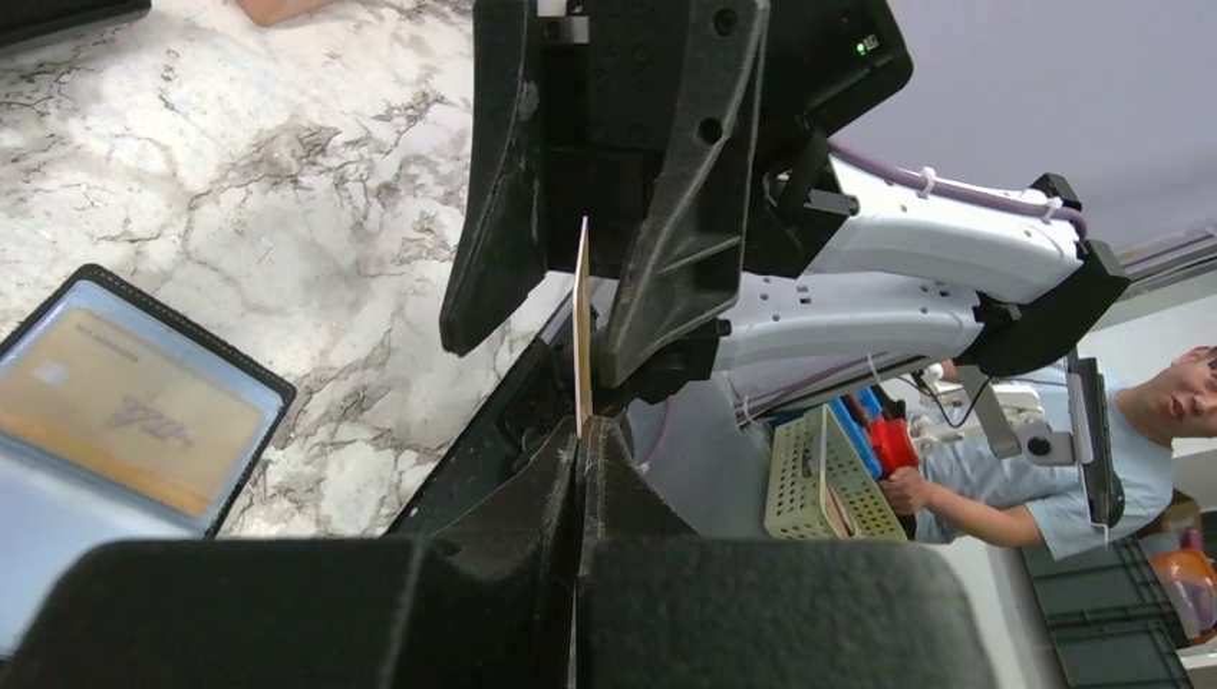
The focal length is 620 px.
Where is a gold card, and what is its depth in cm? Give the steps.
Pixel: (108, 402)
Edge pixels: (98, 474), (154, 346)
Size in the image = √((154 - 98)² + (474 - 346)²) = 140 px
Actual size ≈ 5.8 cm
Distance from the camera = focal length × actual size / size in the image = 620 × 5.8 / 140 = 25.7 cm
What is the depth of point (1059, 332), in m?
0.426
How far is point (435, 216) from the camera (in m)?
0.478
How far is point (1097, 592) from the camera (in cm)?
197.8
